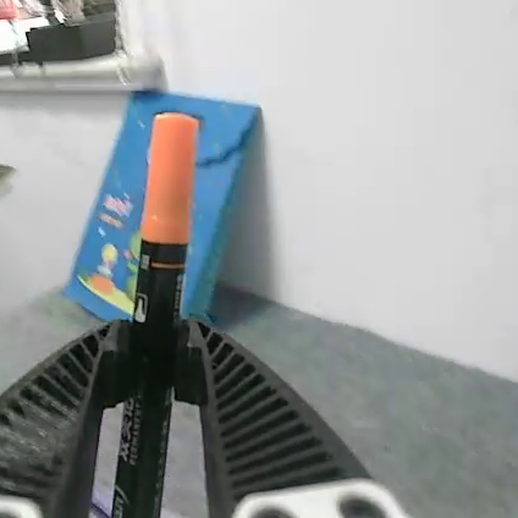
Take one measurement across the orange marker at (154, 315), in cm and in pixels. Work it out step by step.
True span ~ 1.1 cm
Edge pixels: (133, 313), (179, 318)
Span in the image = sqrt((179 - 133)**2 + (318 - 313)**2) = 46 px
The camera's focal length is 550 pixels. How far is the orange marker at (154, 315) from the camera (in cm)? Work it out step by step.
Distance = focal length * true span / span in the image = 550 * 1.1 / 46 = 13.2 cm
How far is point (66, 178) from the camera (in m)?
0.85
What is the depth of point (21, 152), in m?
0.93
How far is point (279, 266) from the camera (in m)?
0.59
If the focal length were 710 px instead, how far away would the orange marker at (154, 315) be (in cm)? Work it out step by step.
Distance = focal length * true span / span in the image = 710 * 1.1 / 46 = 17.0 cm
